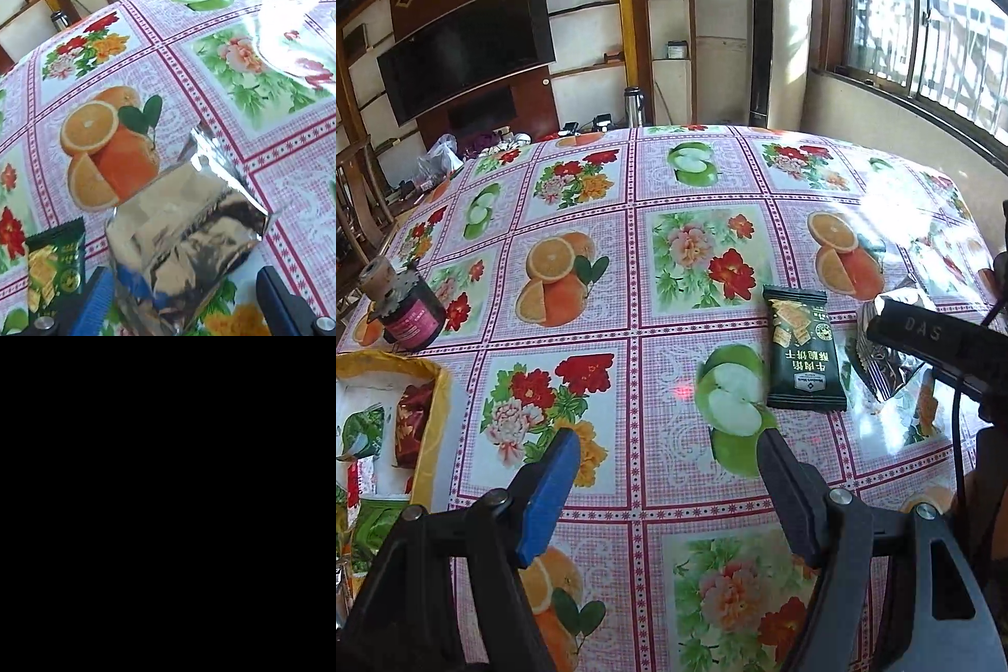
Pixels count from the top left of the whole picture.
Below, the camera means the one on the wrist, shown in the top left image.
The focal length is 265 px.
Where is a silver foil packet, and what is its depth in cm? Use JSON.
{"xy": [186, 231], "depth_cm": 11.6}
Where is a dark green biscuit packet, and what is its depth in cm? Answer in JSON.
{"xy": [56, 265], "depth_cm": 14.7}
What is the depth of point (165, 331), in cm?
11.3
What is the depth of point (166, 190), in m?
0.124
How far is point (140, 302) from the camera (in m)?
0.115
